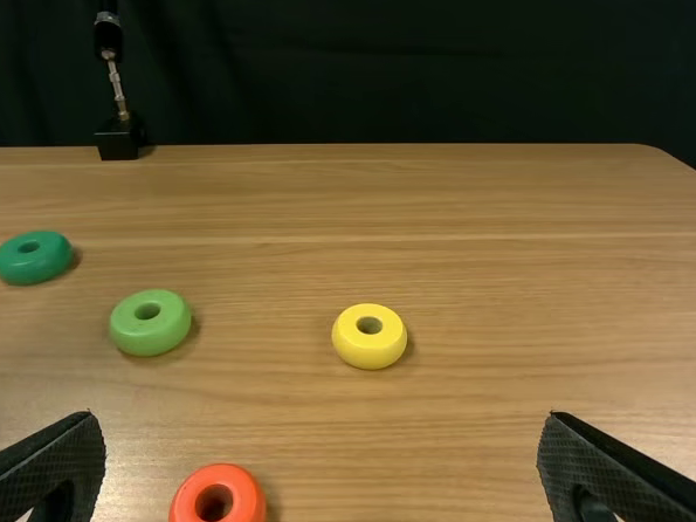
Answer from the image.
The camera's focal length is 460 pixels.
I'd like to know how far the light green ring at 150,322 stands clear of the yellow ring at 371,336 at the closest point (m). 0.10 metres.
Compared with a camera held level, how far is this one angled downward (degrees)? 35 deg.
